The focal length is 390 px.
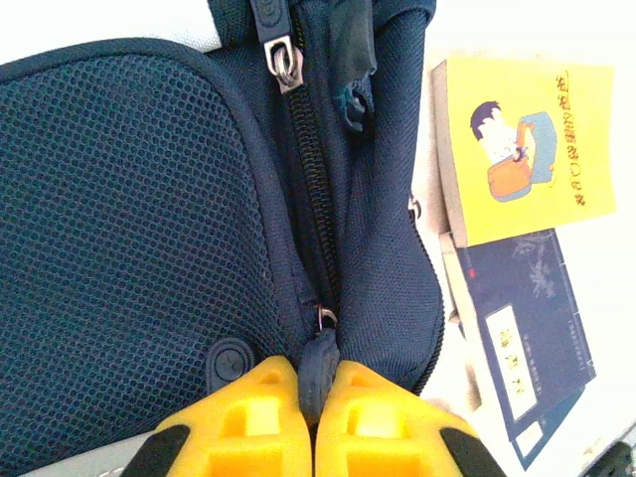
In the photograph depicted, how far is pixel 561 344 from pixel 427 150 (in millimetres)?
224

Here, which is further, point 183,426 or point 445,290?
point 445,290

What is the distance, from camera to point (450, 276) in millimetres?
321

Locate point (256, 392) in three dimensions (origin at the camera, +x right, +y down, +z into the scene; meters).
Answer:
(-0.010, 0.029, 0.075)

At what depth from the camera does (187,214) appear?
100mm

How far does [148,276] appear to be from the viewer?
0.102 metres

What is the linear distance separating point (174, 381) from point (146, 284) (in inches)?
1.03

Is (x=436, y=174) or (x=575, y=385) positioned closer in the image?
(x=436, y=174)

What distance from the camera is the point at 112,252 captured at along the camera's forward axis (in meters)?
0.102

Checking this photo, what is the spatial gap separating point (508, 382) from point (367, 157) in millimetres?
308

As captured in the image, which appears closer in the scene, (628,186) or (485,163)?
(485,163)

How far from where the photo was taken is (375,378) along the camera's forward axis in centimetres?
8.2

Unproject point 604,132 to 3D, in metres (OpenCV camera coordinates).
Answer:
(0.286, -0.106, 0.377)

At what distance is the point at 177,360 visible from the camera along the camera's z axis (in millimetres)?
101

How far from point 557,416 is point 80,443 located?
45.0cm

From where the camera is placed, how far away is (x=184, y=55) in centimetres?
9.7

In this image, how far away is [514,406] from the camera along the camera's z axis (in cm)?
32.7
